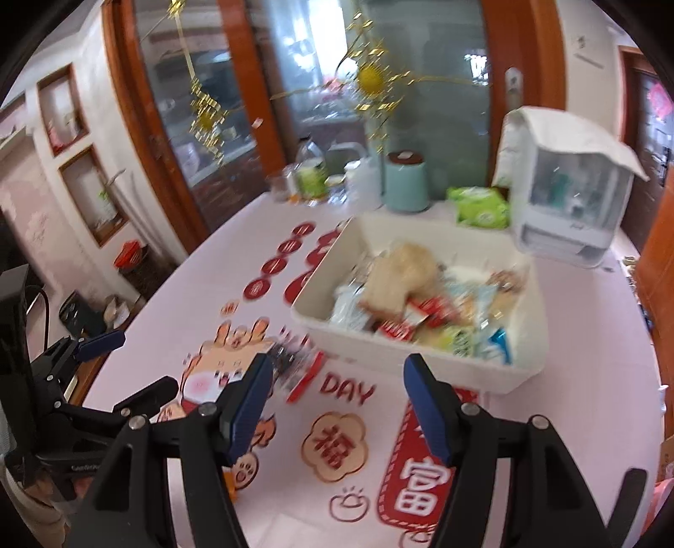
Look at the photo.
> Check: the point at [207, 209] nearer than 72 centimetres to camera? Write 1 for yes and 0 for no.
0
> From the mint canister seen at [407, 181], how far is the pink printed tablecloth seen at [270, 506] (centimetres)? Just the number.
61.6
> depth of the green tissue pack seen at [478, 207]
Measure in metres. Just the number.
0.459
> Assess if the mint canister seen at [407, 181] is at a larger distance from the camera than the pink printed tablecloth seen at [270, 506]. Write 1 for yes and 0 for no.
1
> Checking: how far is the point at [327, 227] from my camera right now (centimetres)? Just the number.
57.6
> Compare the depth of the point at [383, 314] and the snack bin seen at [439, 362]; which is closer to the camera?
snack bin seen at [439, 362]
